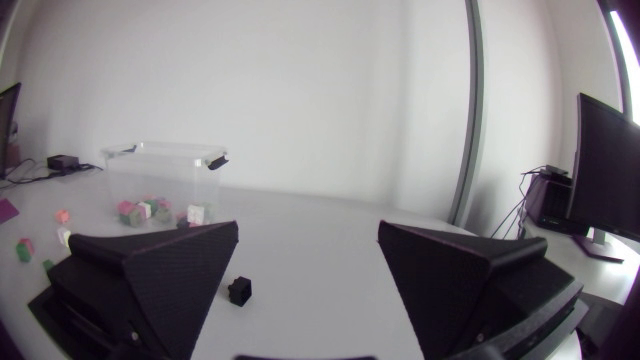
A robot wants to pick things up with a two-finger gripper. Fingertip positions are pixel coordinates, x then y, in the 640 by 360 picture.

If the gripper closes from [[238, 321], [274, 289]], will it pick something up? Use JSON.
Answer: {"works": false, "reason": "misses"}

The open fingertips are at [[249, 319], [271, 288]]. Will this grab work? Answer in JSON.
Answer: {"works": false, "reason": "misses"}

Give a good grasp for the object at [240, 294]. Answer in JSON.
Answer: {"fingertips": [[221, 309], [260, 281]]}

